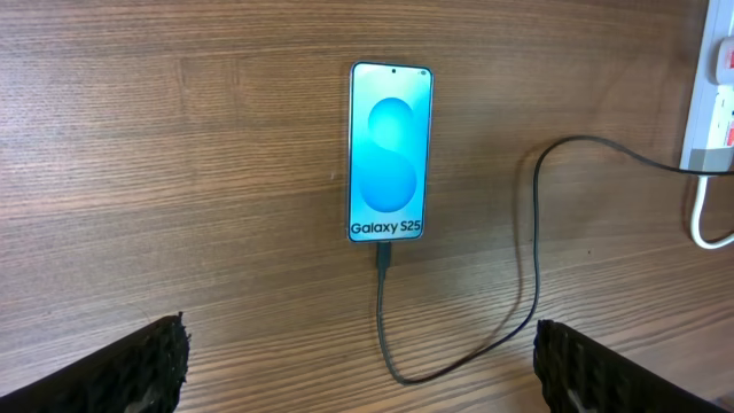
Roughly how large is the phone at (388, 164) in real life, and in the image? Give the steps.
Physical size ≈ 14.4 cm
Endpoints: (385, 240), (392, 65)
Size in pixels = √((392 - 385)² + (240 - 65)²) = 175 px
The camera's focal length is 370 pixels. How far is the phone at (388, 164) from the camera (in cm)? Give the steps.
Depth = focal length · physical size / size in pixels = 370 · 14.4 / 175 = 30.4 cm
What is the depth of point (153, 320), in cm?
28.4
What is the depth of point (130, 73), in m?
0.25
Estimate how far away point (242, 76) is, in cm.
26.9
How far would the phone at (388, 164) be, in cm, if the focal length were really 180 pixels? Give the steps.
Depth = focal length · physical size / size in pixels = 180 · 14.4 / 175 = 14.8 cm
